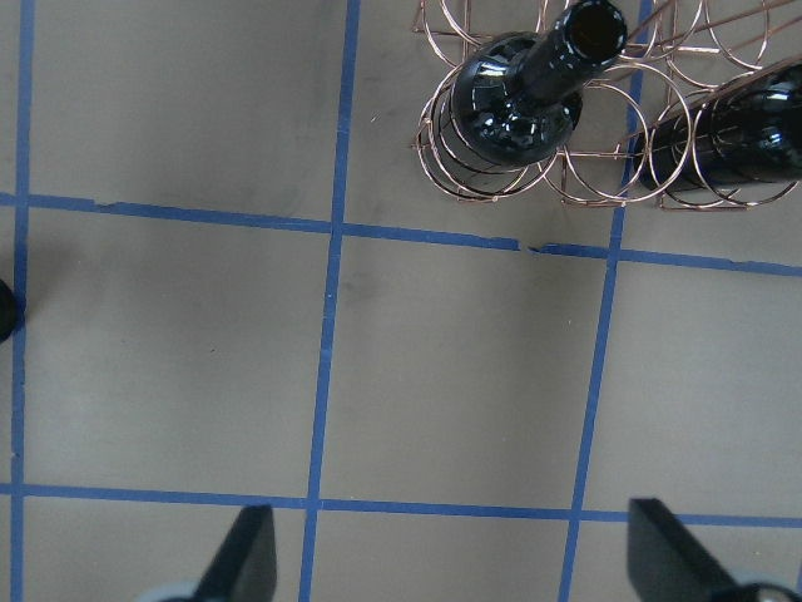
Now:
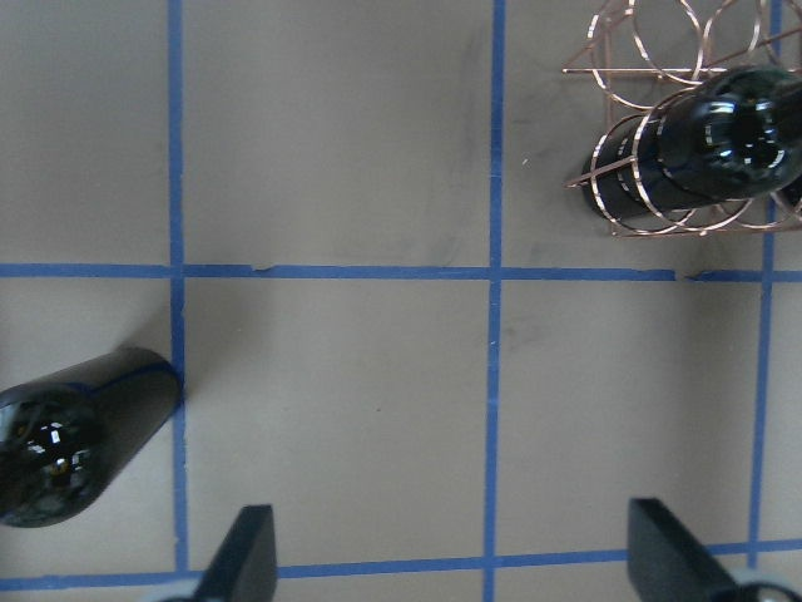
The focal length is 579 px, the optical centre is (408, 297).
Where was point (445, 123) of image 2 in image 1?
[294, 75]
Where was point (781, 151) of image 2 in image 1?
[533, 118]
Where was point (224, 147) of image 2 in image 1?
[72, 81]
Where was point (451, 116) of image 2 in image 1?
[301, 68]
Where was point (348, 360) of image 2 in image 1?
[186, 300]
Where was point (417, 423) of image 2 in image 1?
[251, 366]
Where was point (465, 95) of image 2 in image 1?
[316, 49]
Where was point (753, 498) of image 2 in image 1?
[582, 468]
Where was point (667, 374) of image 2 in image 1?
[503, 341]
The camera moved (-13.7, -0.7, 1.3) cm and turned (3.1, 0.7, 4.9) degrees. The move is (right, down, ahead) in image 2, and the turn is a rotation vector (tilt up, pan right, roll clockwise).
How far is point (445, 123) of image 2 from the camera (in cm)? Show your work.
In image 1: (294, 75)
Lens distortion: small
With the camera's turn undone = (294, 75) rotated by (-3.1, -0.7, -4.9) degrees = (272, 120)
Shift in x = 272 − 445 = -173 px
Pixels from centre = 272 − 408 = -136 px
Depth = (focal length × move right − pixels from centre × move ahead) ÷ shift = (579 × (-13.7) − (-136) × 1.3) ÷ (-173) = (-7932.3 − (-176.8)) ÷ (-173) = -7755.5 ÷ (-173) = 44.8 cm
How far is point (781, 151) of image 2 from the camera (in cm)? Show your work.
In image 1: (533, 118)
Lens distortion: small
With the camera's turn undone = (533, 118) rotated by (-3.1, -0.7, -4.9) degrees = (510, 143)
Shift in x = 510 − 781 = -271 px
Pixels from centre = 510 − 408 = 102 px
Depth = (focal length × move right − pixels from centre × move ahead) ÷ shift = (579 × (-13.7) − 102 × 1.3) ÷ (-271) = (-7932.3 − 132.6) ÷ (-271) = -8064.9 ÷ (-271) = 29.8 cm
